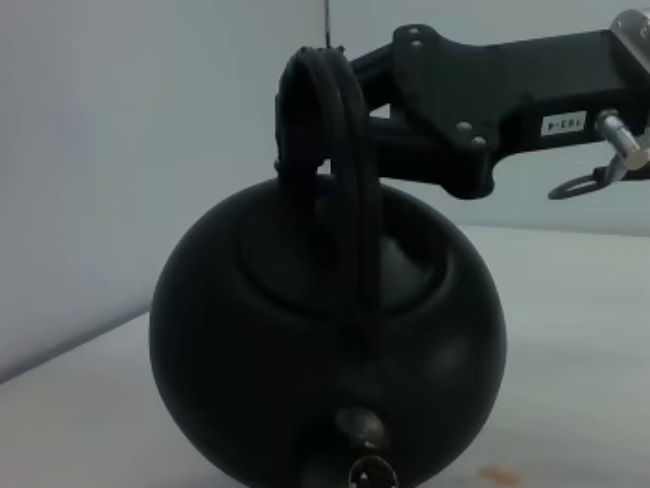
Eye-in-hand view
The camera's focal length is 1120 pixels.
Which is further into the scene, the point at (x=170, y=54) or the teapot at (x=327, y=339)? the point at (x=170, y=54)
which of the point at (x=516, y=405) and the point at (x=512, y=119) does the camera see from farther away the point at (x=516, y=405)
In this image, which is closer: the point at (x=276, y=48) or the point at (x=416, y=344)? the point at (x=416, y=344)
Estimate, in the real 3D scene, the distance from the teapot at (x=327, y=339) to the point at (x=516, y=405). around 22.5 cm
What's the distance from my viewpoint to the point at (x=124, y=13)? around 68.8 cm
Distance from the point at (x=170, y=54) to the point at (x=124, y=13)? around 5.5 cm
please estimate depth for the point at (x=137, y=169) around 71.5 cm
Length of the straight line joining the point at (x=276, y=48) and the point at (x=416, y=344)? around 53.2 cm
